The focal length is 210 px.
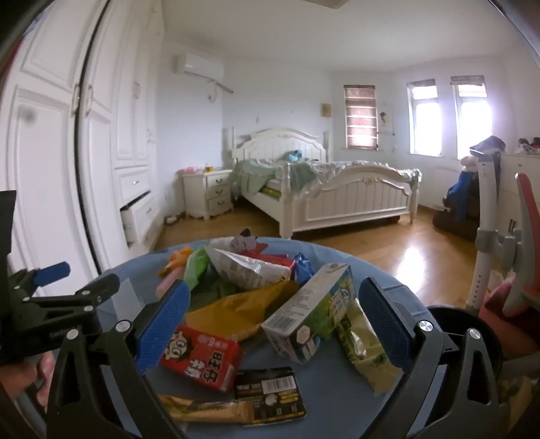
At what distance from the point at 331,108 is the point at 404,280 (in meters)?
3.65

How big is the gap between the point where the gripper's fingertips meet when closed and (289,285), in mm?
101

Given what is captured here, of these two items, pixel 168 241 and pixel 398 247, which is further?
pixel 168 241

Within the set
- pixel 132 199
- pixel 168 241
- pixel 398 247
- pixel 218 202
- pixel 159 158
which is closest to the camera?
pixel 132 199

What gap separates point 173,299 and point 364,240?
6.505 feet

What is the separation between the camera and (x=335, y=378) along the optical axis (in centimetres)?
15.5

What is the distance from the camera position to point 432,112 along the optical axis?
2343 millimetres

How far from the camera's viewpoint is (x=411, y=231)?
2.00 meters

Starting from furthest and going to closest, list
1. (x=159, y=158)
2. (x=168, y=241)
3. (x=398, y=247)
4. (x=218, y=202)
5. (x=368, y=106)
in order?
1. (x=368, y=106)
2. (x=218, y=202)
3. (x=159, y=158)
4. (x=168, y=241)
5. (x=398, y=247)

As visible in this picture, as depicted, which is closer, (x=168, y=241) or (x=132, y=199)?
(x=132, y=199)

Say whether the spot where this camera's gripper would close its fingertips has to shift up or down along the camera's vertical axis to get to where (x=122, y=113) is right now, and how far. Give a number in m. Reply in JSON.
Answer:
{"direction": "up", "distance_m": 0.698}

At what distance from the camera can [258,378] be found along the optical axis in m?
0.16

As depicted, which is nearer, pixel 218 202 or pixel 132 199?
pixel 132 199

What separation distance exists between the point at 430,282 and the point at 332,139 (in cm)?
343.2

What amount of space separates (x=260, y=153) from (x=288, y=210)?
206.7cm

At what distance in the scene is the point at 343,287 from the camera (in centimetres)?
20.7

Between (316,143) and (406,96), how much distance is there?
81.01 inches

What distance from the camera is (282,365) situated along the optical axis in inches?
6.90

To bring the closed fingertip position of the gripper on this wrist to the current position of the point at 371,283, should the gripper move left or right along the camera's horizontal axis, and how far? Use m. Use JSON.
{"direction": "right", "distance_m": 0.048}

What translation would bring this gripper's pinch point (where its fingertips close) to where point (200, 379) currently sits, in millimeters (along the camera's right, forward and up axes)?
(-64, 8, -99)

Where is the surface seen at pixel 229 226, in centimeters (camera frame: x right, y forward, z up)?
(-48.2, 230.2, -1.4)

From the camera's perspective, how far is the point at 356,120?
352.9cm

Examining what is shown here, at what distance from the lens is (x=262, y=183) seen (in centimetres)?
211.0

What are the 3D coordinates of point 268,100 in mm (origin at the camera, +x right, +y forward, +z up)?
(-75, 3163, 2147)

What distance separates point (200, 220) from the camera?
2.55m

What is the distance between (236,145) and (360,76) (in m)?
2.92

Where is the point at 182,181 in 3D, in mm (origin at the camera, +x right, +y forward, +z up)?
(-1182, 2533, 566)
